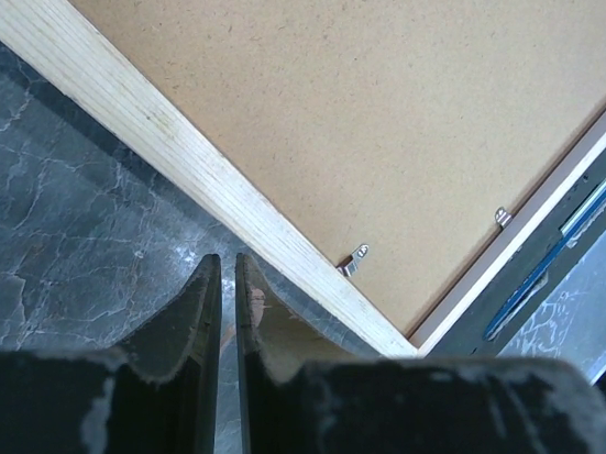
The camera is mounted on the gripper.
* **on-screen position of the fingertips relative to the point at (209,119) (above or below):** below
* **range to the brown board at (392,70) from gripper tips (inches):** 3
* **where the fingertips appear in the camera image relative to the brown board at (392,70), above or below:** below
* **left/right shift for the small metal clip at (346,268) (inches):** right: 2
